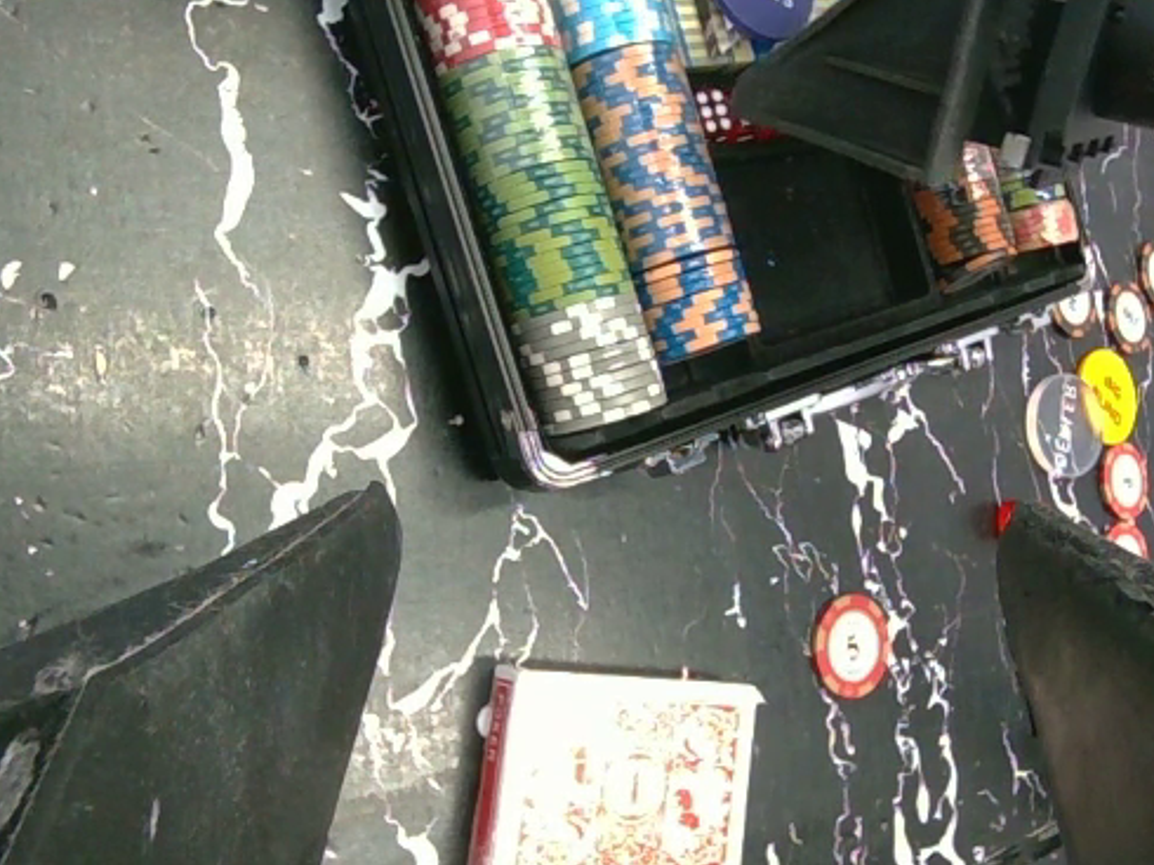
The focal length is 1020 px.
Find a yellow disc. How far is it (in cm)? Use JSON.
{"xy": [1108, 373], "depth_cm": 52.5}
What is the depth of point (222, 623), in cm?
9.7
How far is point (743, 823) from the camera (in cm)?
34.0
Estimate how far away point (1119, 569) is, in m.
0.109
